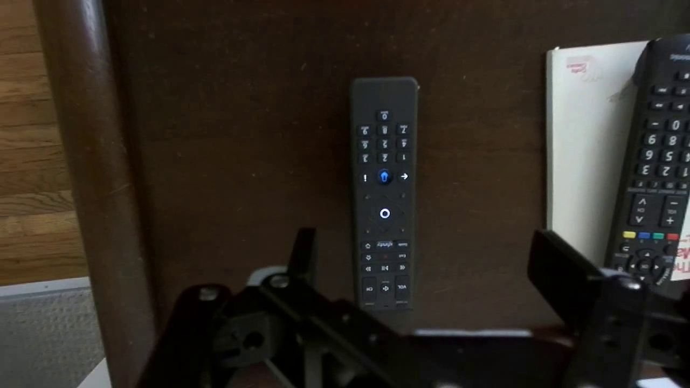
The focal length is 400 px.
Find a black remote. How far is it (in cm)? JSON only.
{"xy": [381, 96], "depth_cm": 26.1}
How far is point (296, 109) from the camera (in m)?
0.28
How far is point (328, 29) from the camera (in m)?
0.27
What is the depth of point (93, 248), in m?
0.27
